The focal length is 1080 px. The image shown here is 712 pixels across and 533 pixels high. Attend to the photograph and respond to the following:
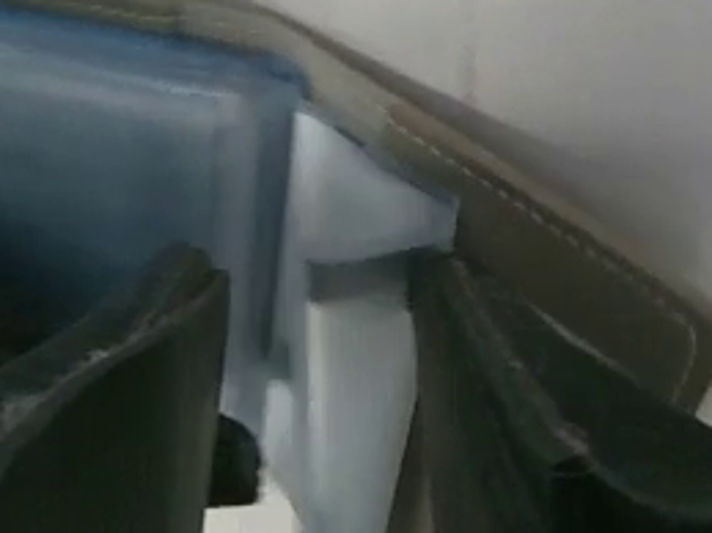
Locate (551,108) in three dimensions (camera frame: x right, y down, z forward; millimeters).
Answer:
(27, -22, 151)

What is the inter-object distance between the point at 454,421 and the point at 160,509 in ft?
0.11

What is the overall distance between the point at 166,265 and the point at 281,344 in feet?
0.21

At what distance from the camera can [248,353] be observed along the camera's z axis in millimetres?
191

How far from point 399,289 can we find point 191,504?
53 millimetres

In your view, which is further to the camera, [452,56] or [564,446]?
[452,56]

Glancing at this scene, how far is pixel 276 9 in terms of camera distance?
17.1 centimetres

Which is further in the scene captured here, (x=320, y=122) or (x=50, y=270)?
(x=50, y=270)

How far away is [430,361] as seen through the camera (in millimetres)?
145

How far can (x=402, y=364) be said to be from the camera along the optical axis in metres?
0.18

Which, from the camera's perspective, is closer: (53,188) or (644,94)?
(644,94)

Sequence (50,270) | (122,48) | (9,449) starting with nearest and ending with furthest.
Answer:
(9,449), (122,48), (50,270)

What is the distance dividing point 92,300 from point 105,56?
0.05 metres

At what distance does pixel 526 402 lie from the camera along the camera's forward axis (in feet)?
0.29

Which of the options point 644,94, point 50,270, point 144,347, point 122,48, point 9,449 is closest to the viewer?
point 9,449

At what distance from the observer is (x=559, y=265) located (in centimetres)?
16.5

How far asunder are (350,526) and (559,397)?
0.11 m

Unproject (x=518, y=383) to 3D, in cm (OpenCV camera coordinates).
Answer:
(1.4, 1.0, 9.3)

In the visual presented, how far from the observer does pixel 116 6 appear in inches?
7.59

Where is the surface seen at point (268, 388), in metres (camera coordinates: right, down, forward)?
(-0.016, 0.021, 0.197)

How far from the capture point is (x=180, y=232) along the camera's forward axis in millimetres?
178

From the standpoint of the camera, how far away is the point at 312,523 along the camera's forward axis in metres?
0.19

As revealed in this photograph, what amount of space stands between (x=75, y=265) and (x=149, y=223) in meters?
0.02
